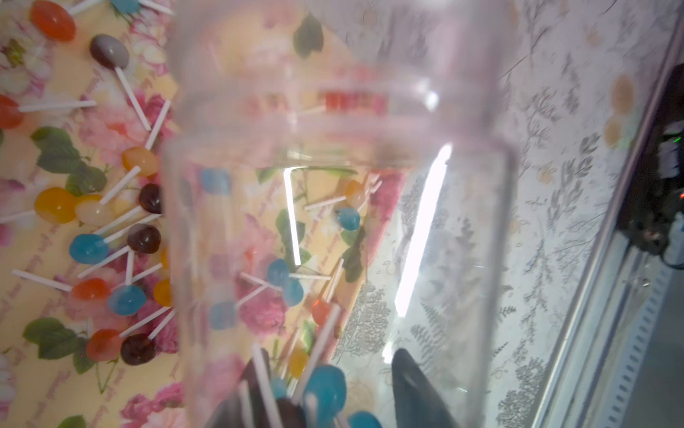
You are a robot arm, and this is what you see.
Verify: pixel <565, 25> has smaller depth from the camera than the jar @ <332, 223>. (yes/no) No.
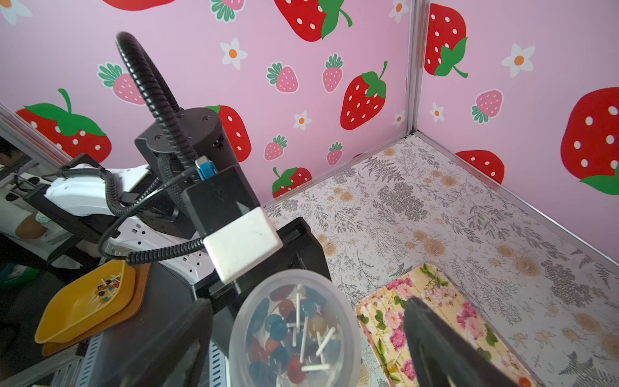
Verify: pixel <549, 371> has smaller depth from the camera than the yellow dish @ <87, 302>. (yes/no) Yes.
